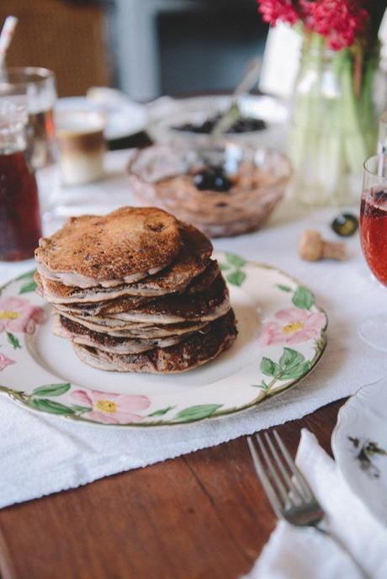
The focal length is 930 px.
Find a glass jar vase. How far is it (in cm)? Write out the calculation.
Position in the image: (332, 123)
Endpoints: (326, 204), (339, 50)
Size in pixels = √((339 - 326)² + (204 - 50)²) = 155 px
Real size ≈ 14.8 cm
Depth = focal length × real size / size in pixels = 930 × 14.8 / 155 = 88.8 cm
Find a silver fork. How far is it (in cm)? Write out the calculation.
Position in the image: (289, 489)
Endpoints: (251, 437), (365, 578)
Size in pixels = √((365 - 251)² + (578 - 437)²) = 181 px
Real size ≈ 11.0 cm
Depth = focal length × real size / size in pixels = 930 × 11.0 / 181 = 56.5 cm
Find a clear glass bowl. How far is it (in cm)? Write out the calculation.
Position in the image: (212, 205)
Endpoints: (129, 178), (283, 190)
Size in pixels = √((283 - 129)² + (190 - 178)²) = 154 px
Real size ≈ 14.4 cm
Depth = focal length × real size / size in pixels = 930 × 14.4 / 154 = 87.0 cm
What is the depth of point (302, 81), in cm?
90.5
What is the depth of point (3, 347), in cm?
67.8
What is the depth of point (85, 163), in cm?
98.2
